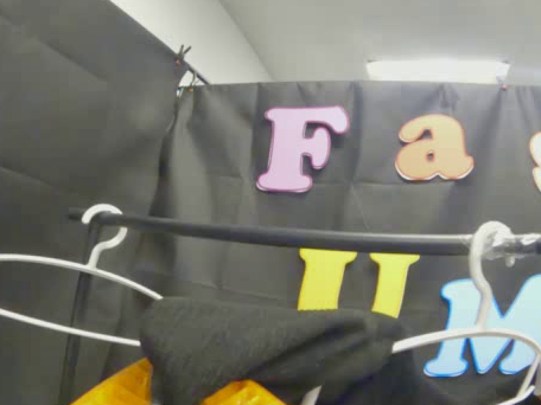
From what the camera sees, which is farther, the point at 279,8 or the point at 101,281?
the point at 279,8

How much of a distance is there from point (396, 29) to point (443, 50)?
1.585 ft

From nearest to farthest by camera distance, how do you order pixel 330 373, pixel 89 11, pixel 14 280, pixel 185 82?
pixel 330 373 < pixel 14 280 < pixel 89 11 < pixel 185 82

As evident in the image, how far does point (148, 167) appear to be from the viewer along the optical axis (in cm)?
125.6

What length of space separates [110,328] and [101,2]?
1.264 m

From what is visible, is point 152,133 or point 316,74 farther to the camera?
point 316,74

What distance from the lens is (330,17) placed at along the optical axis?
2.672m

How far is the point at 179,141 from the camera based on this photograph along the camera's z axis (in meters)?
1.334

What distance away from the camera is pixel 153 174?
1276 mm

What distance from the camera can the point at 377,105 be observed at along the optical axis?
1.224m

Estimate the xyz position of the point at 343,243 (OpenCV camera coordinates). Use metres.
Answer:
(0.066, 0.042, 0.333)

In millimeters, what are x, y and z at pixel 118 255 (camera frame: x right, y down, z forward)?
(-464, 196, 1101)

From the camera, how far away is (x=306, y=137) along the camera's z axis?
1.257 m

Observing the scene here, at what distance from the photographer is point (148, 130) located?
1267 mm

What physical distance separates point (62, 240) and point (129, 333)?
390 millimetres

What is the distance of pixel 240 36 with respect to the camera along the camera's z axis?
2834 mm

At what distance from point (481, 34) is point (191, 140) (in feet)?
8.692
